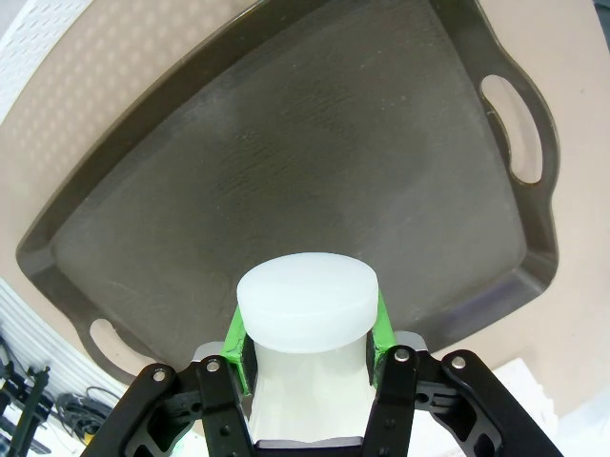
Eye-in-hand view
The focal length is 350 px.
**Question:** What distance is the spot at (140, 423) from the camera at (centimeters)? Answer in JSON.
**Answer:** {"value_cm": 7.7}

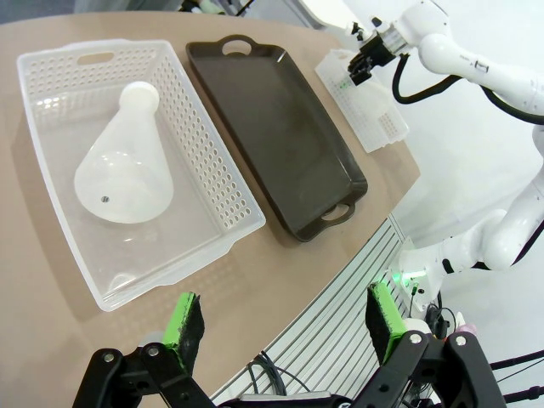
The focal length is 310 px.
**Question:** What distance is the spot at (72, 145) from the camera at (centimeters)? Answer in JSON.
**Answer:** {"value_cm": 31.2}

